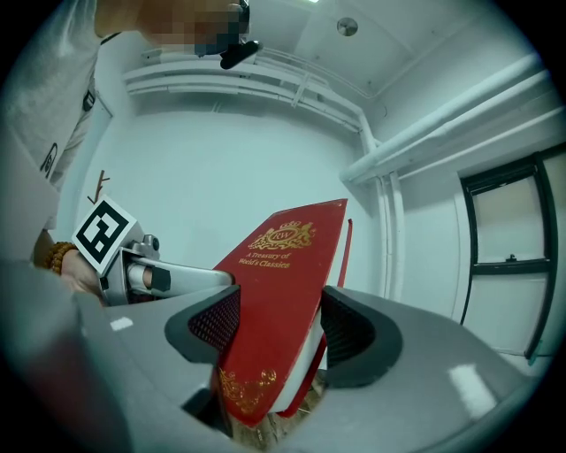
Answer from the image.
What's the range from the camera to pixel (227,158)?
1147 millimeters
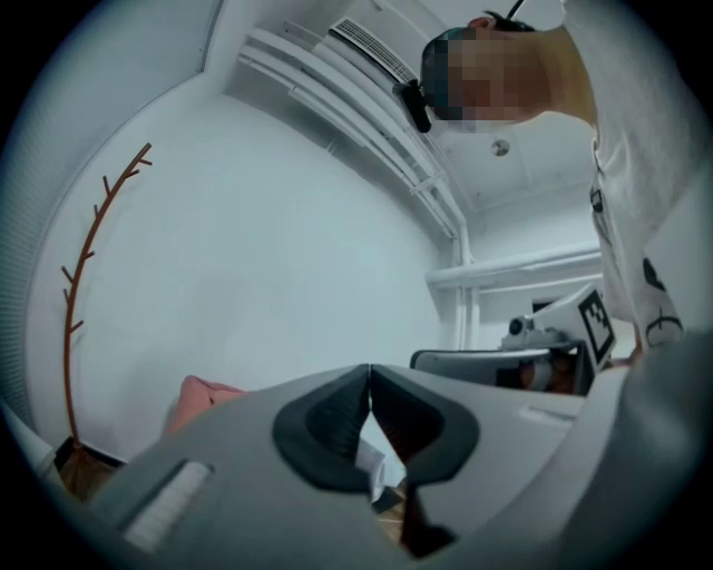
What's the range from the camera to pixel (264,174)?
887 millimeters
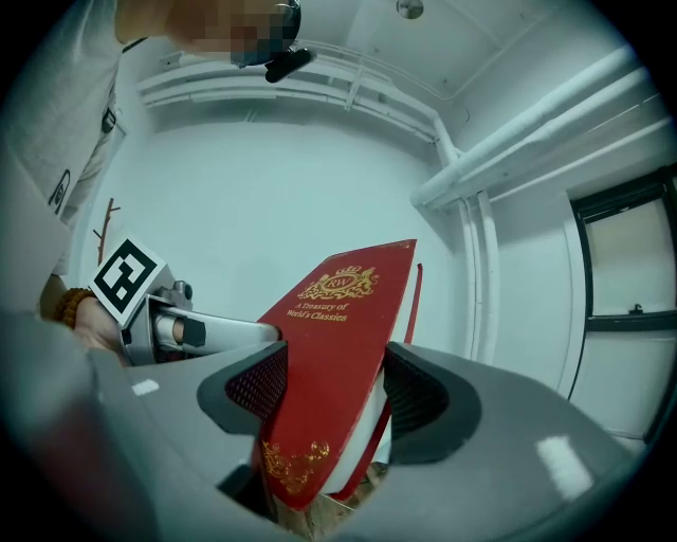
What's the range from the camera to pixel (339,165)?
1191 millimeters
